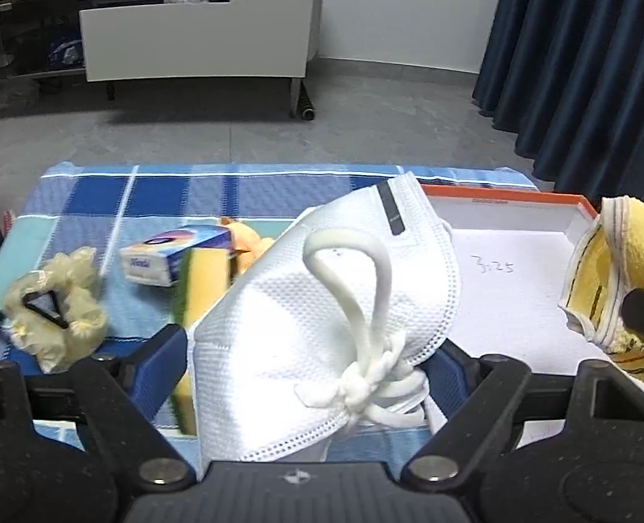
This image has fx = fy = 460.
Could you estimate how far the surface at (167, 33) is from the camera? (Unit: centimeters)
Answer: 101.1
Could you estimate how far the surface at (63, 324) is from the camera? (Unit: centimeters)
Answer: 26.0
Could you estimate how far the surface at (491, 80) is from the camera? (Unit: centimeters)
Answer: 148.3
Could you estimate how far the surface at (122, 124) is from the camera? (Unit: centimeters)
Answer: 124.5
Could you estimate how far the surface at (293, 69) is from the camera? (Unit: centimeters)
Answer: 114.2
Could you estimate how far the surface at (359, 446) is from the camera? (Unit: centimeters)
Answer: 27.1
